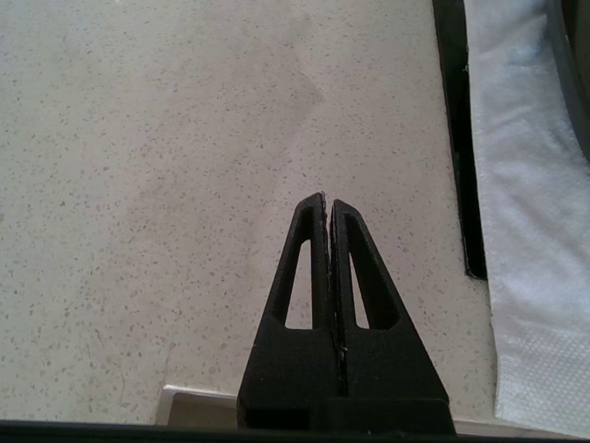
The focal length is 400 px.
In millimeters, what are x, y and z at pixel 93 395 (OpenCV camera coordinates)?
(-137, 118, 265)

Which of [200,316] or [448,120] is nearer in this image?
[200,316]

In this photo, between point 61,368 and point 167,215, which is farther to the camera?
point 167,215

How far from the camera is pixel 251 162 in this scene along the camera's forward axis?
36.5 centimetres

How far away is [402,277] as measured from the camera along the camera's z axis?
318mm

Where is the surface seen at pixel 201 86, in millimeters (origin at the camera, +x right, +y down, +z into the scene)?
(-96, -139, 412)

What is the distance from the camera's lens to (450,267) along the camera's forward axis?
32.4 centimetres

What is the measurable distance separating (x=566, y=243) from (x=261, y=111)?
0.292 m

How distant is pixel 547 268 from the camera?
0.320 m

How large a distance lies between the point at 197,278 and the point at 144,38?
0.979 feet

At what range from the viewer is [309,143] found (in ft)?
1.252

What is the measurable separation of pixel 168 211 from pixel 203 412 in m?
0.160

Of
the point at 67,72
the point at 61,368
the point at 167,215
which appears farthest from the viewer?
the point at 67,72

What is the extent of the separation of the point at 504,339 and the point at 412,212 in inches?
4.73

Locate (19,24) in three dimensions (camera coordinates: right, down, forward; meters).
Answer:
(-0.314, -0.225, 0.448)

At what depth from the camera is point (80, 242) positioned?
1.046 feet

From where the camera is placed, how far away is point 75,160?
1.172ft

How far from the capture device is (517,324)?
0.992 feet

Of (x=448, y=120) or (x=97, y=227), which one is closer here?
(x=97, y=227)

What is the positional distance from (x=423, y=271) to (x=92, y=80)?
372 mm

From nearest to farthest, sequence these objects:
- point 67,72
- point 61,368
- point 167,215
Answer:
point 61,368 < point 167,215 < point 67,72

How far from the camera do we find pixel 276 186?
0.354 metres

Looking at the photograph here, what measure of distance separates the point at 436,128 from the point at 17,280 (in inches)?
15.46
